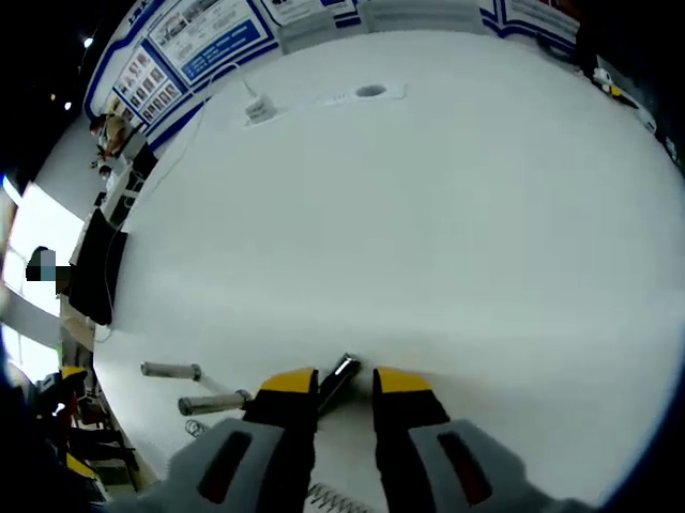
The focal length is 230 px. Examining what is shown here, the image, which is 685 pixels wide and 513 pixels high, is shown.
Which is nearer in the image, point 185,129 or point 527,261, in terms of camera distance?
point 527,261

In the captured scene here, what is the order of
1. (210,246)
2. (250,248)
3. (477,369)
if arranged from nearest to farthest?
1. (477,369)
2. (250,248)
3. (210,246)

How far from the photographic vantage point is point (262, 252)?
0.585 feet

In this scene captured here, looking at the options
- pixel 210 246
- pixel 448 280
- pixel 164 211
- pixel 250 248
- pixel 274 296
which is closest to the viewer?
pixel 448 280

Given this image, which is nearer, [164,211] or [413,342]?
[413,342]

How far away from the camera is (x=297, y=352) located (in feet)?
0.457

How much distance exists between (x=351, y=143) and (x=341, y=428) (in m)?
0.237

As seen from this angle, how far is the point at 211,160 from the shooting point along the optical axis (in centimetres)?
28.9

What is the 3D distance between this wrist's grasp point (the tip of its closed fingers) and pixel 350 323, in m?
0.028

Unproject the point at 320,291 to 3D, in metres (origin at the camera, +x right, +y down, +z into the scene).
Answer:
(-0.018, 0.018, 0.151)

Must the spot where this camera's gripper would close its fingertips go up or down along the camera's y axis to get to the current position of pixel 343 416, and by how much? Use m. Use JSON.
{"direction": "down", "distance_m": 0.031}

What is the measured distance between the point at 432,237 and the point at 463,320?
2.26 inches

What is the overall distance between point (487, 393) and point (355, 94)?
34.8cm

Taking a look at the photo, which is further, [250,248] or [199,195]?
[199,195]

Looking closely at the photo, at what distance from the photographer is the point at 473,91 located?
193mm

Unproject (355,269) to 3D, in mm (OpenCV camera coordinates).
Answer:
(6, 3, 149)

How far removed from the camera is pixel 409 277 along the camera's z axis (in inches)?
5.40

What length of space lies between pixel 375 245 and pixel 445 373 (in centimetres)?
9.5

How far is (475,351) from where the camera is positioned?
0.109 meters

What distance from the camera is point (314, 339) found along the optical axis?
140 millimetres

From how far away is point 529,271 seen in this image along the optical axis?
0.113 m

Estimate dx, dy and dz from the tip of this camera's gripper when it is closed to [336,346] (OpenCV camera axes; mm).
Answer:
(-10, -11, 9)

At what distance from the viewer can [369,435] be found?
10.7 cm

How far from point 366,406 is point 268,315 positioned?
0.306ft

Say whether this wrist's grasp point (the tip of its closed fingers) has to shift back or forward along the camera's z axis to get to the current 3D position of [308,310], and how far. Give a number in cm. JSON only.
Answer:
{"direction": "forward", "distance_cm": 2.3}

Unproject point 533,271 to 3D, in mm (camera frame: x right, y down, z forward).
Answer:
(124, 5, 112)

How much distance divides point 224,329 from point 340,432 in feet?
0.397
